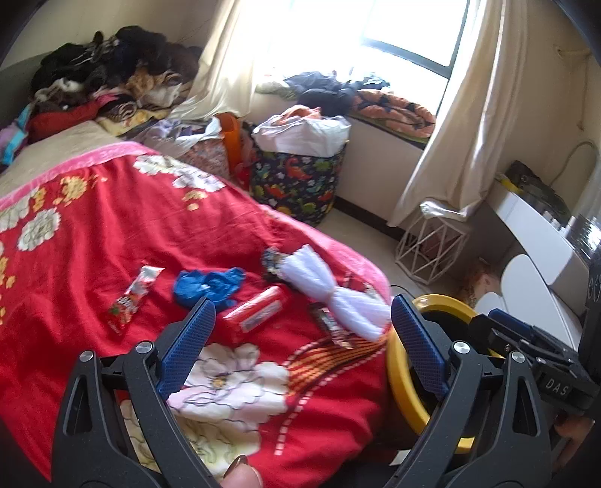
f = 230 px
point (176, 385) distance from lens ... 0.064m
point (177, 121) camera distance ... 1.148m
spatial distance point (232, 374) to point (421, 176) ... 1.270m
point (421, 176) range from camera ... 1.115m
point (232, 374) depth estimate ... 0.183m
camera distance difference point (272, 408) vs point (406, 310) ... 0.062m
